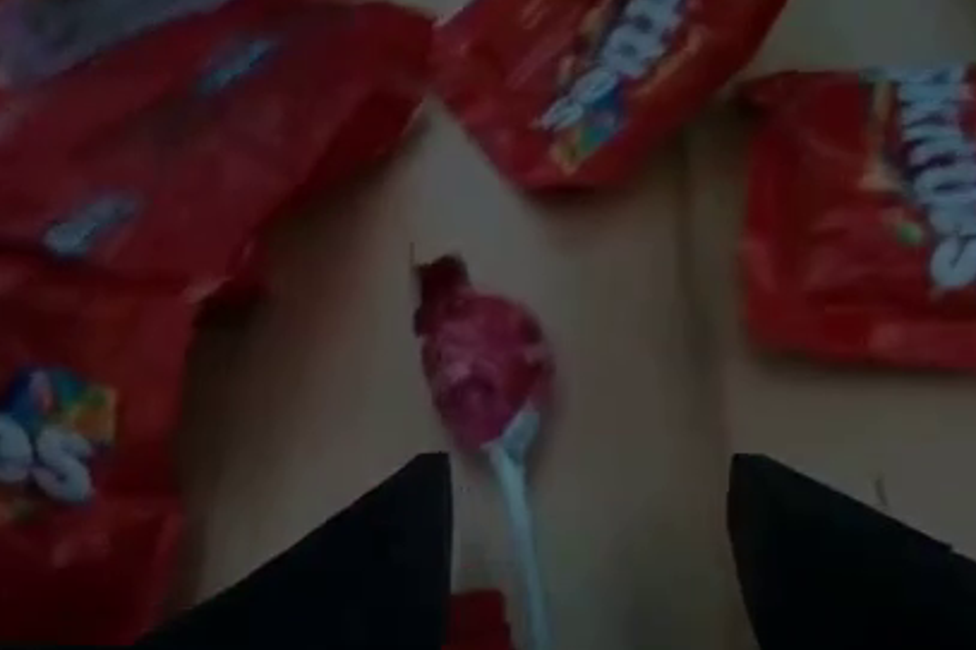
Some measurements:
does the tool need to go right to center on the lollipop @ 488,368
no
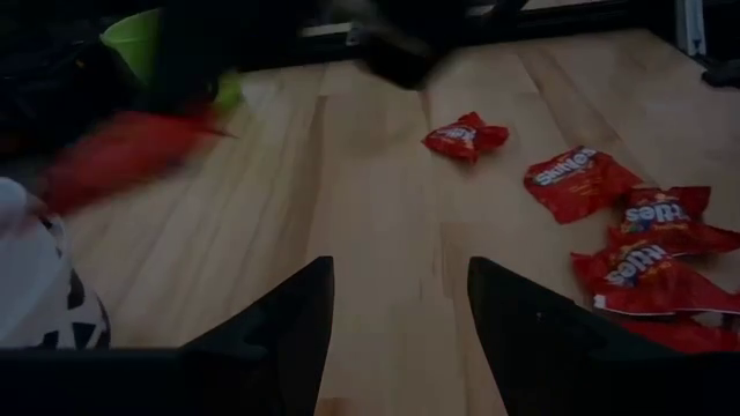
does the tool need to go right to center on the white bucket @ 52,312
no
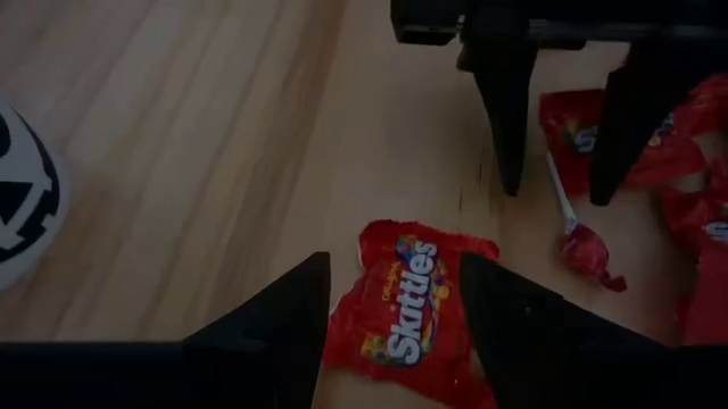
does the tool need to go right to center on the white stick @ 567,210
yes
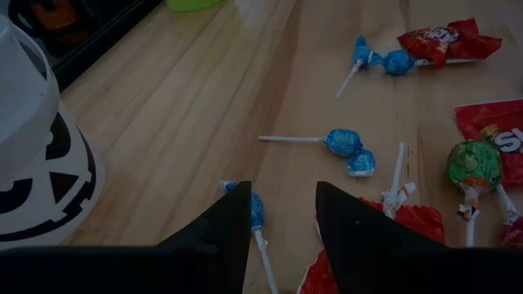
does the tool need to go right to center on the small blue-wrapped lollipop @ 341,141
yes
